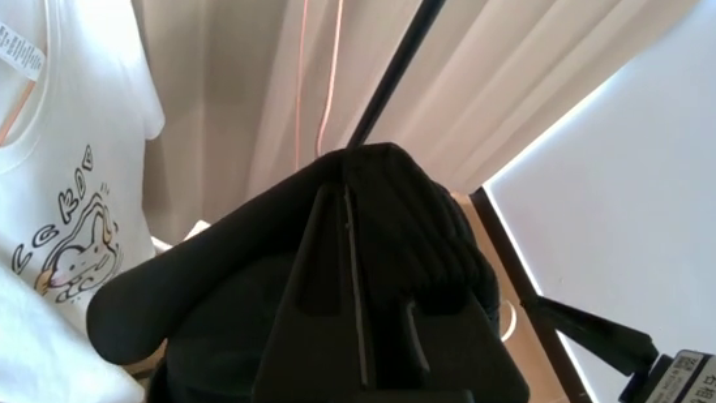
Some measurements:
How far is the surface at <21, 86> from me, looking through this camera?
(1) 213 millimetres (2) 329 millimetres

(2)

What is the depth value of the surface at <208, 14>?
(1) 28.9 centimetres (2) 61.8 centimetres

(2)

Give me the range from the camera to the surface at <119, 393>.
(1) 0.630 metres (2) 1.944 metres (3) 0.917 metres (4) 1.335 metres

(1)

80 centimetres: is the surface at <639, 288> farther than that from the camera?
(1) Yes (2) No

(1)

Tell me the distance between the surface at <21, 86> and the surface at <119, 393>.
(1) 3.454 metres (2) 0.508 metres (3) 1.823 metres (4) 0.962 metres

(2)

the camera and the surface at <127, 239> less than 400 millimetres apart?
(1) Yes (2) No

(2)

